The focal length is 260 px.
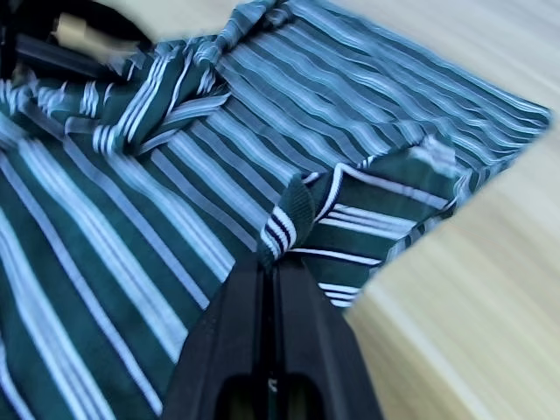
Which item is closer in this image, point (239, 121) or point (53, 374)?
point (53, 374)

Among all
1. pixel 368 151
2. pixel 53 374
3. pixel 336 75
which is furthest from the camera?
pixel 336 75

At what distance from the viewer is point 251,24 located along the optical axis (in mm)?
251

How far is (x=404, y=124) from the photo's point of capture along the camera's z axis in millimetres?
206

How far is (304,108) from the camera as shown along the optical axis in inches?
8.52

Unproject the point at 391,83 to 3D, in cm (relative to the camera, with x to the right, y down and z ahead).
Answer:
(10.0, -12.7, 23.8)

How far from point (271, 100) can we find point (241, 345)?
20.7cm

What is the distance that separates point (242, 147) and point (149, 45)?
0.130m

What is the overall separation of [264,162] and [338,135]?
2.40 inches

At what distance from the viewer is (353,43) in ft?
0.859

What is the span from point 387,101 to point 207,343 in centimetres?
23.7

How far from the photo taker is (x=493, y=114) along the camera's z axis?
0.225m

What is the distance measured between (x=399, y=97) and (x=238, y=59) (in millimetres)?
146

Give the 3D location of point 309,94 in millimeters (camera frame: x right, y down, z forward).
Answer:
(25, -112, 226)

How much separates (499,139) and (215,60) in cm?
24.0

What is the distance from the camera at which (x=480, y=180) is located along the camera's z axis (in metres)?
0.187

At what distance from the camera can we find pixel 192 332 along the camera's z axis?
0.062m

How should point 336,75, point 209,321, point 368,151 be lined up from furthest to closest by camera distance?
point 336,75
point 368,151
point 209,321

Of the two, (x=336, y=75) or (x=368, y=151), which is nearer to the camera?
(x=368, y=151)

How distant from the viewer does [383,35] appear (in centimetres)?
26.9

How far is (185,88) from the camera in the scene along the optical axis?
0.202m

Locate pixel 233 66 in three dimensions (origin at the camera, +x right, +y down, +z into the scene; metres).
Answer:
(-0.041, -0.140, 0.235)
